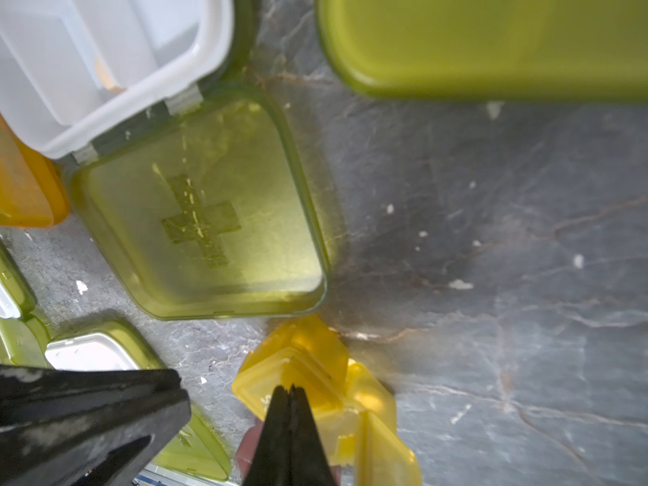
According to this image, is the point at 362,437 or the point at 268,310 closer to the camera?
the point at 362,437

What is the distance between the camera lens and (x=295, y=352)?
96mm

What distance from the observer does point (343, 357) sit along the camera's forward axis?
11.2 cm

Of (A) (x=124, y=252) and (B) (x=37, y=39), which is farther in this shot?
(A) (x=124, y=252)

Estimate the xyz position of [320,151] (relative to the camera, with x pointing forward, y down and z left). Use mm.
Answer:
(82, -26, 2)

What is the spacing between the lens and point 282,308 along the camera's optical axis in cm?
10.9

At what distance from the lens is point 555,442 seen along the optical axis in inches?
4.48

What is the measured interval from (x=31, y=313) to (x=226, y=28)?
0.833ft

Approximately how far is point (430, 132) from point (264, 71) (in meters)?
0.048

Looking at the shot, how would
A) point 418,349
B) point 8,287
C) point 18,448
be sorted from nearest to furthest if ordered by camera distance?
point 18,448 → point 418,349 → point 8,287

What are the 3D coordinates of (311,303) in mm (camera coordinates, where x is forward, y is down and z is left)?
(104, 22, 5)

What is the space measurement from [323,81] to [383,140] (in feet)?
0.072

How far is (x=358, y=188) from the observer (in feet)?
0.281

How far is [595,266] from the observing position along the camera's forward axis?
0.268ft

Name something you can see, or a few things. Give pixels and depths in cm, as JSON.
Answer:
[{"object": "flung-open yellow-green lid", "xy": [201, 219], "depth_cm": 10.1}, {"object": "small amber box", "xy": [310, 365], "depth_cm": 9.7}]

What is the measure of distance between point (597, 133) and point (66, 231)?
0.689ft

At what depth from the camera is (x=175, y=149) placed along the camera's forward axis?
88 millimetres

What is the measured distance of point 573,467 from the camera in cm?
11.7
